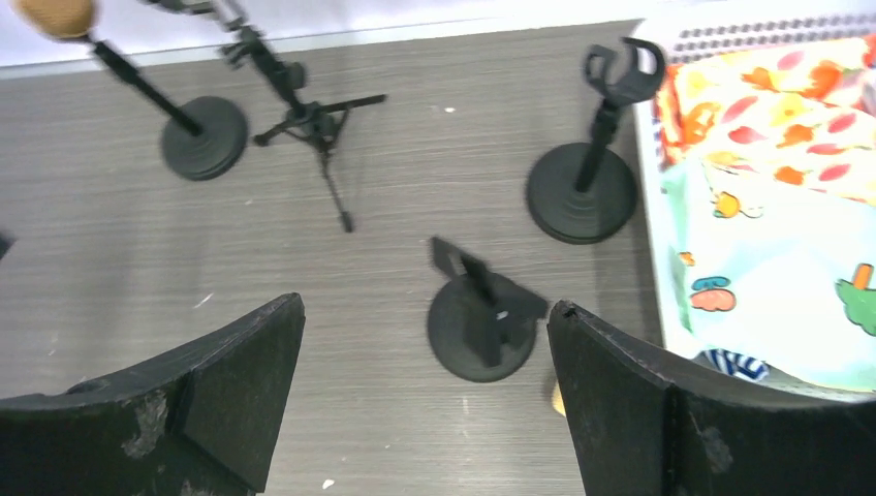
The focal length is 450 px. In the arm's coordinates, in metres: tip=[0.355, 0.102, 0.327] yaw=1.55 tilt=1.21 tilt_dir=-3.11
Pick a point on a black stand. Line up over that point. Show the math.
Black stand: pixel (582, 195)
Spot straight below the gripper: (472, 373)
Error right in the image ≈ 0.116 m
Error up in the image ≈ 0.171 m
Image right, in the arm's axes = (cos(yaw), sin(yaw)) = (cos(1.55), sin(1.55)) = (0.021, 1.000)
Image up, in the arm's axes = (-sin(yaw), cos(yaw)) = (-1.000, 0.021)
Move = error right × image right + error up × image up = 0.116 × (0.021, 1.000) + 0.171 × (-1.000, 0.021) = (-0.169, 0.120) m
Target = tip + move = (0.355, 0.102) + (-0.169, 0.120) = (0.186, 0.222) m
Length of the move = √((-0.169)² + 0.120²) = 0.207 m
Lined up already (within 0.02 m)? 0.207 ≥ 0.02, so no
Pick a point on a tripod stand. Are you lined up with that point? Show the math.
Tripod stand: pixel (308, 124)
Spot straight below the gripper: (472, 373)
Error right in the image ≈ -0.151 m
Error up in the image ≈ 0.234 m
Image right, in the arm's axes = (cos(yaw), sin(yaw)) = (cos(1.55), sin(1.55)) = (0.021, 1.000)
Image up, in the arm's axes = (-sin(yaw), cos(yaw)) = (-1.000, 0.021)
Move = error right × image right + error up × image up = -0.151 × (0.021, 1.000) + 0.234 × (-1.000, 0.021) = (-0.237, -0.146) m
Target = tip + move = (0.355, 0.102) + (-0.237, -0.146) = (0.118, -0.044) m
Length of the move = √((-0.237)² + (-0.146)²) = 0.278 m
Lined up (within 0.02 m)? 0.278 ≥ 0.02, so no
